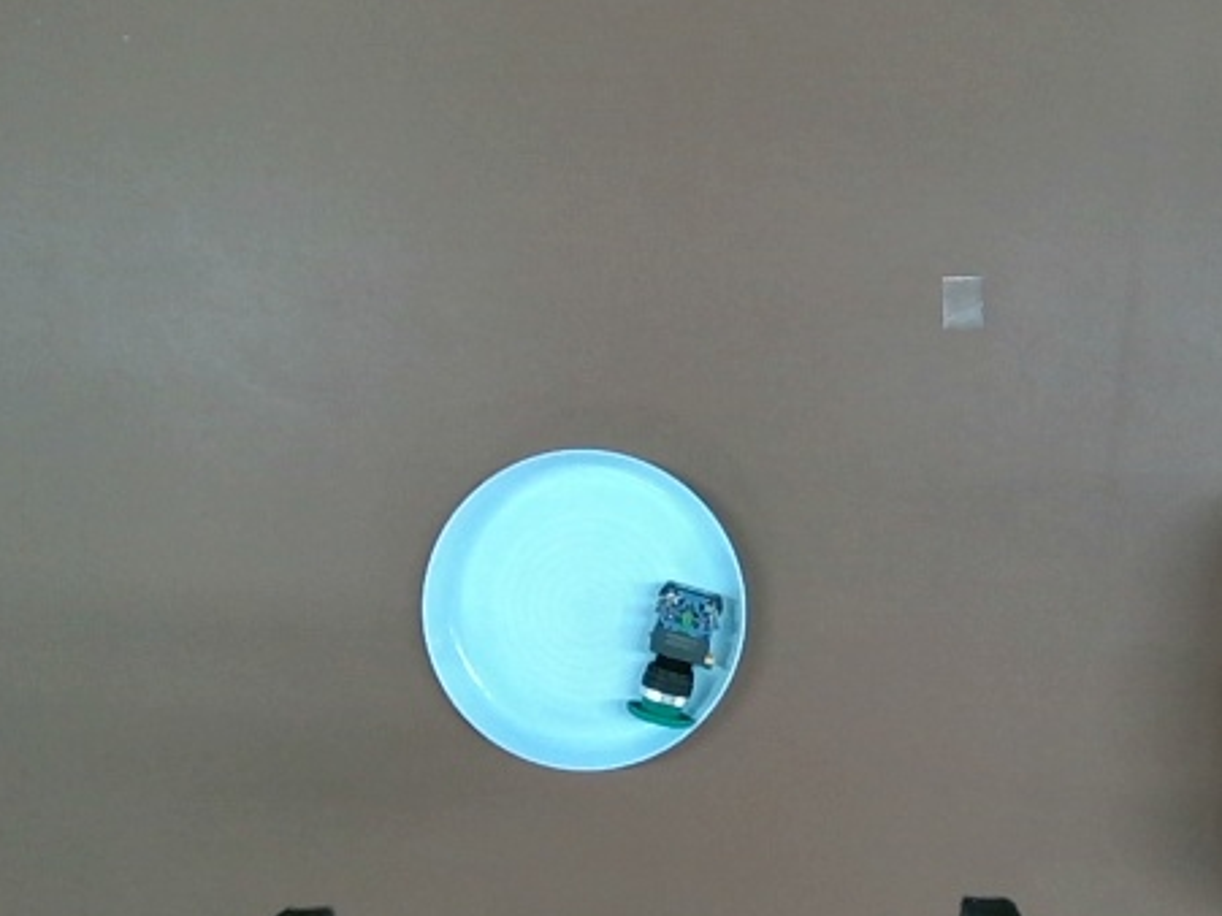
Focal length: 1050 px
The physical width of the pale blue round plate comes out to 186mm.
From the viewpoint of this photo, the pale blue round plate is 613mm away.
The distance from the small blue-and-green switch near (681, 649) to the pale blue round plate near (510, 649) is 105mm.
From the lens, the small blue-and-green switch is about 584mm away.
